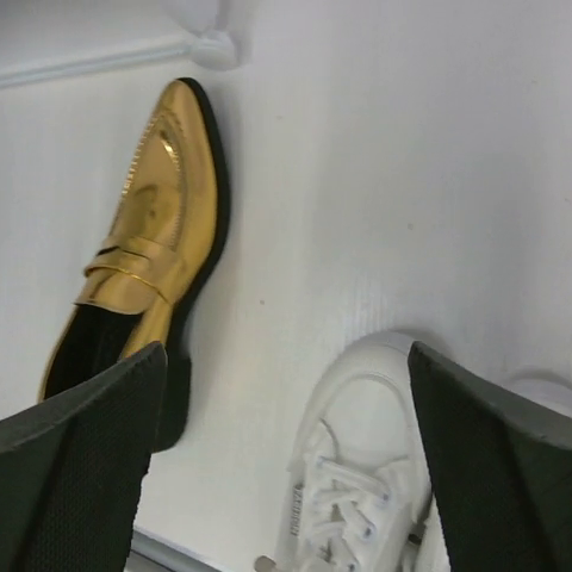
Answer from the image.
Question: To get my fingers lined up with the white sneaker at (x=360, y=483), which way and how far do I move sideways? (Unit: centimetres)
Answer: 3.8 cm to the right.

Question: Where's the gold shoe relative to the claw, left or right?
Answer: Left.

Question: How far is it, along the gripper's heading, from the fingertips to the gold shoe? (Unit: centimetres)
Answer: 13.7 cm.

Question: Work out how far the white sneaker at (x=360, y=483) is from the camera's viewpoint. (Unit: centimetres)
Answer: 24.2 cm.

